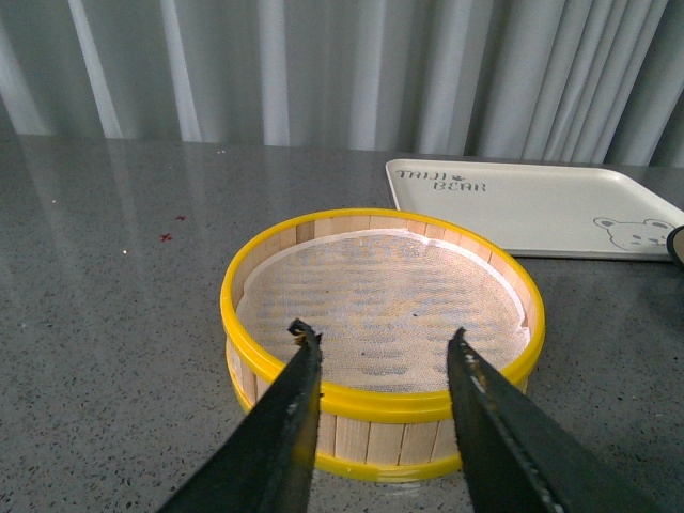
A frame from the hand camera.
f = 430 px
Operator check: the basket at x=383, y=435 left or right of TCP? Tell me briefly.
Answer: Right for the basket.
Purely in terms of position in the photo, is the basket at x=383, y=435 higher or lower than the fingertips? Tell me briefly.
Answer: In the photo, the basket at x=383, y=435 appears lower than the fingertips.
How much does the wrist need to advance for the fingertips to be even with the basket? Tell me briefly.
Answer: 6.6 cm from the fingertips.
